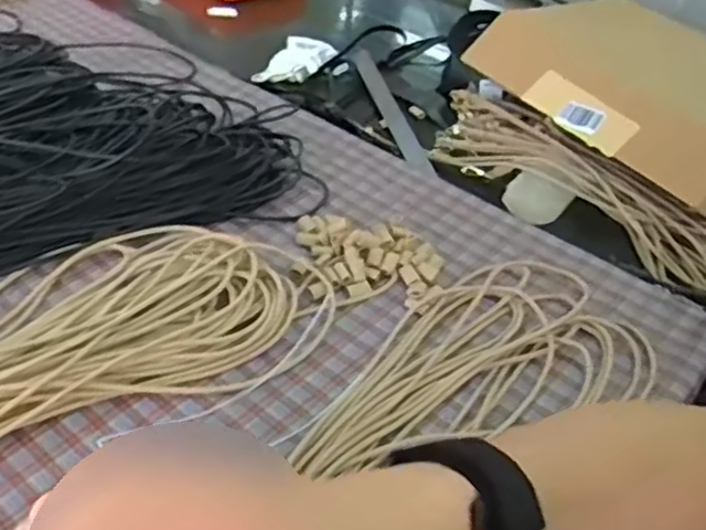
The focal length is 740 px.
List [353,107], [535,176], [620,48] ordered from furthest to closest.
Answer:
[353,107], [620,48], [535,176]

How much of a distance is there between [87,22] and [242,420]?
0.75m

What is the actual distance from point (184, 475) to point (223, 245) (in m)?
0.43

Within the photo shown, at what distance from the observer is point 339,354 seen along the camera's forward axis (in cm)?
58.6

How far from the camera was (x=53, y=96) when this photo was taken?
0.79 m

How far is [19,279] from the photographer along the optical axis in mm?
627

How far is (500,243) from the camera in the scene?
71.2cm

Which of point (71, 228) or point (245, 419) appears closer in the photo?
point (245, 419)

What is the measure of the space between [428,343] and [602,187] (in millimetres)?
332

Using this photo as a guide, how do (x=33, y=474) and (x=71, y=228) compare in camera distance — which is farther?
(x=71, y=228)

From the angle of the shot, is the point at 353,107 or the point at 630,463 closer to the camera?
the point at 630,463

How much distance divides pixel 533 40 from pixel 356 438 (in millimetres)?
686

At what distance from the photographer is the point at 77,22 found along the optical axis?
1050mm

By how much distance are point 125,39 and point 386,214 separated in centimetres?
52.6

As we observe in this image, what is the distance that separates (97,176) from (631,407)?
50.0cm

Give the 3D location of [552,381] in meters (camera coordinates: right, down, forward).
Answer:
(0.157, 0.092, 0.577)

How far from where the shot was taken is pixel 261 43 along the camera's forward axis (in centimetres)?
131.9

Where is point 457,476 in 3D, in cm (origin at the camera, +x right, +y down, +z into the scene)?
(4.0, 8.1, 28.2)

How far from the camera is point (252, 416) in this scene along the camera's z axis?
53.4 centimetres

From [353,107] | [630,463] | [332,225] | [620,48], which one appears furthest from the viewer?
[353,107]

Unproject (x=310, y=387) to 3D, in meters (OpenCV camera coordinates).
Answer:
(-0.032, 0.092, 0.558)

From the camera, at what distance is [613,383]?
0.57 m

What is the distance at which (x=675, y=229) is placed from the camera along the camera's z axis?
2.557 feet
